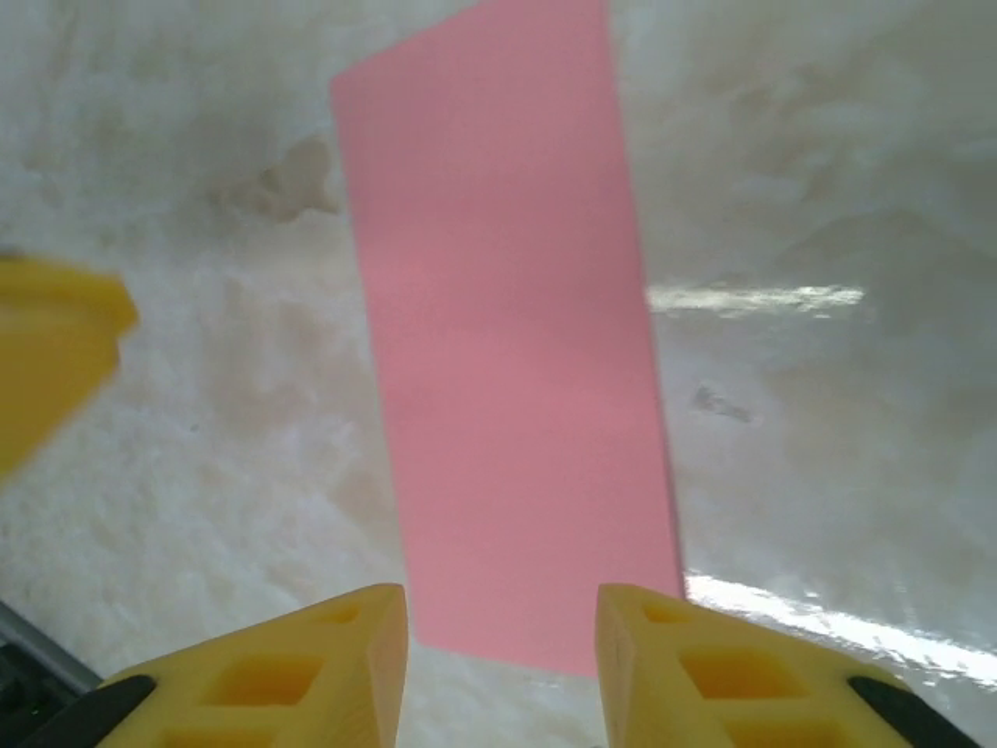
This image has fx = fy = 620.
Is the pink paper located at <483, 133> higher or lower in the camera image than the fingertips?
Higher
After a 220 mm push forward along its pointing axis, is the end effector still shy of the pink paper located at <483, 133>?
No
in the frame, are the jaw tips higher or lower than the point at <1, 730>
Higher
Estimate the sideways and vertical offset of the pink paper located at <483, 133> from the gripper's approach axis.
4 mm to the left, 60 mm up
